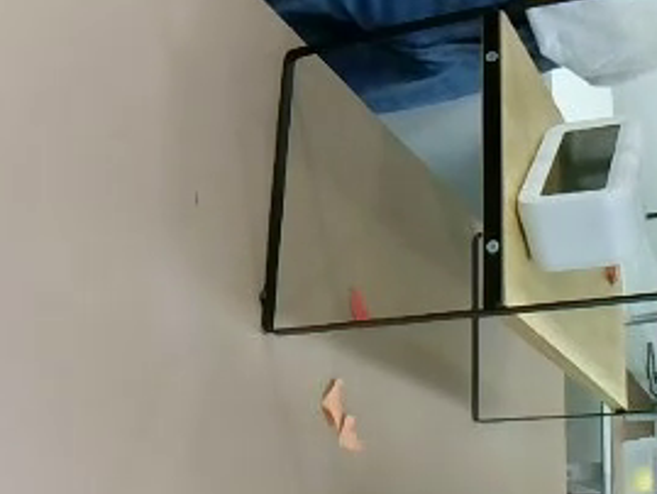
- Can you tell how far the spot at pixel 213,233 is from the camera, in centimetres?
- 52.7 centimetres
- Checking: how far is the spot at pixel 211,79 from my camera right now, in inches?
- 21.4 inches
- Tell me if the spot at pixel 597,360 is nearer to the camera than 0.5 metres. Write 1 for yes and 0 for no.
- 0
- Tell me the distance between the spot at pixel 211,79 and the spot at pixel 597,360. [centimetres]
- 38.2 centimetres
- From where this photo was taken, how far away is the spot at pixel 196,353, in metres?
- 0.495 metres
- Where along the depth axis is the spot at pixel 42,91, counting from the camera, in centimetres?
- 41.2 centimetres
